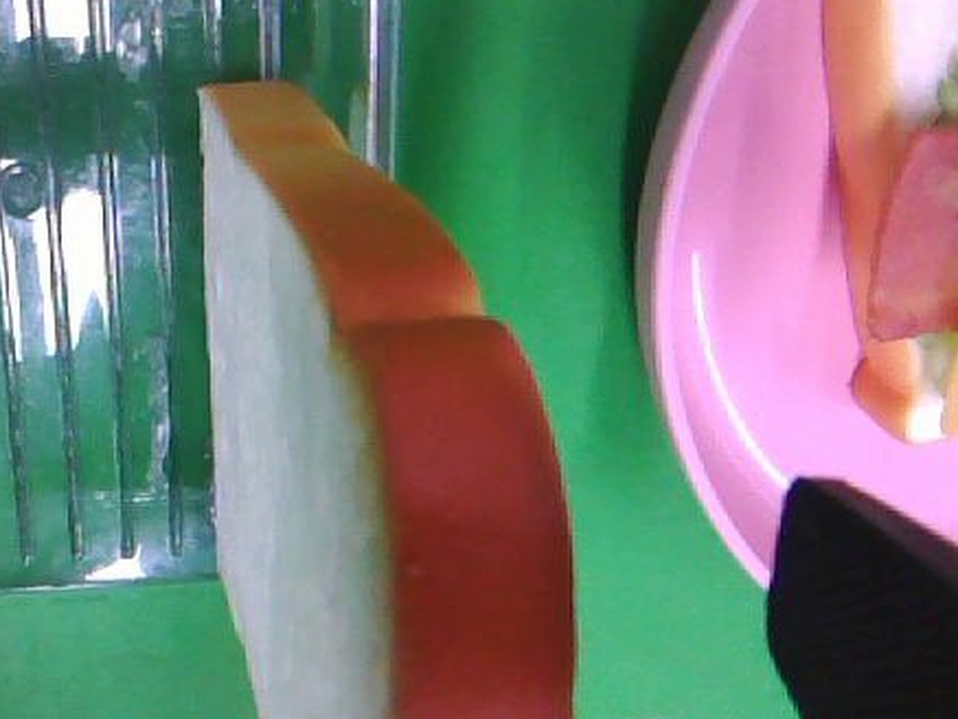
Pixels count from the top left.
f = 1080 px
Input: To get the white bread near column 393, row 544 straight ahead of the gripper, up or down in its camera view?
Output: Looks like up.
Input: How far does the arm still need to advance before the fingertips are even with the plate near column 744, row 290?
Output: Around 4.5 in to go.
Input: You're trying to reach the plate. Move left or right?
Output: It's right for the plate.
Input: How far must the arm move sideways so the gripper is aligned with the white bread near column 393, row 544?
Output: Probably 0.2 in to the right.
